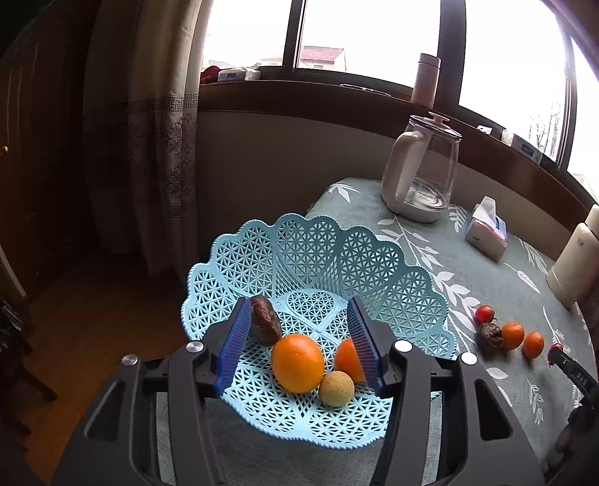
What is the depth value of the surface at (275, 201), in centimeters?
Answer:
78.0 cm
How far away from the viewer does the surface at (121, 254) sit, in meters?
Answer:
1.179 m
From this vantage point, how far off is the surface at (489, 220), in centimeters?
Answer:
34.3 cm
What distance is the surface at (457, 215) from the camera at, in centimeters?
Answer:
44.2 cm
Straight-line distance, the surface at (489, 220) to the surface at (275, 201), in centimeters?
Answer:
64.5 cm
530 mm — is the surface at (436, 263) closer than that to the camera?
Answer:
yes
